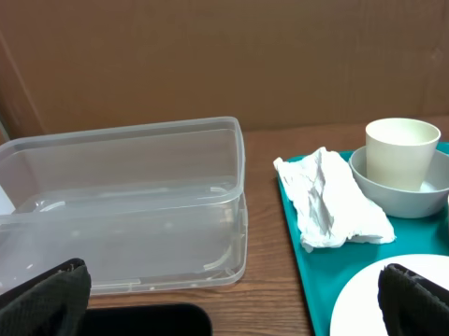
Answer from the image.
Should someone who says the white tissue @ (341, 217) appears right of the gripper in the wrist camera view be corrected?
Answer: no
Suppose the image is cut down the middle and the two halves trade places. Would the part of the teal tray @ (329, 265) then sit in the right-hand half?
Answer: no
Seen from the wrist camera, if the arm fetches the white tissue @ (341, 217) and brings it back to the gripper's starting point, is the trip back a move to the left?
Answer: yes
